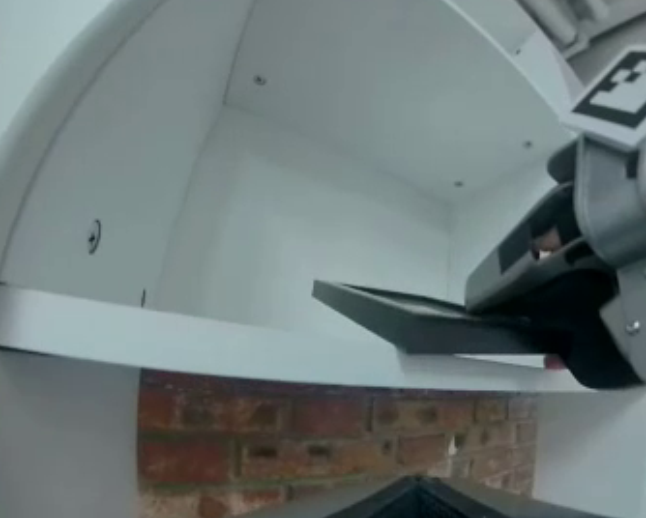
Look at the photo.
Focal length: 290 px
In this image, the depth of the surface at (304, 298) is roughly 14.2 in.
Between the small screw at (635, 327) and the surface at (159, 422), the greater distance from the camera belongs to the surface at (159, 422).
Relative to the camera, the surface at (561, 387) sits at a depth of 5.2 in.
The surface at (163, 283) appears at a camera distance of 12.2 in.
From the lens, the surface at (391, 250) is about 16.8 in away.
